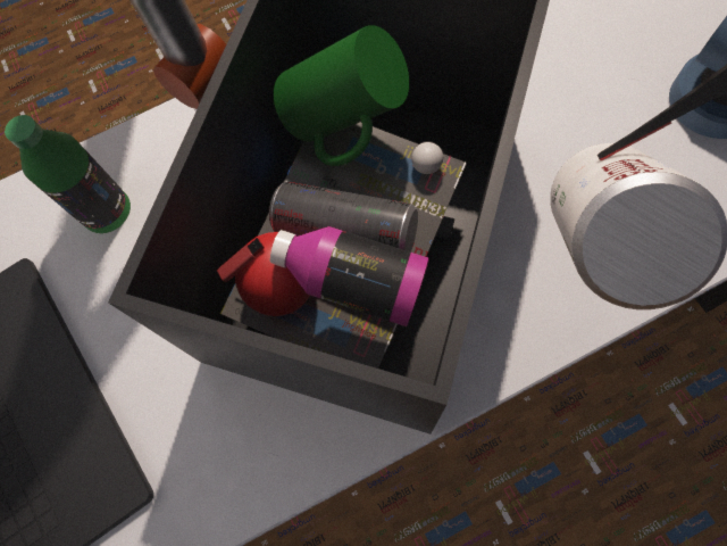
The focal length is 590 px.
Need depth of the ball seen at 427,158 from the camera. [inches] Answer: Maybe 23.0 inches.
Depth estimate for the can seen at 342,214, please. [inches] Answer: Estimated at 20.9 inches.
depth from camera for the bottle seen at 68,175
[inches] Answer: That's 23.3 inches.
Of the spot at pixel 2,126 and the spot at pixel 360,340, which one is farther from the camera? Answer: The spot at pixel 2,126 sits farther back.
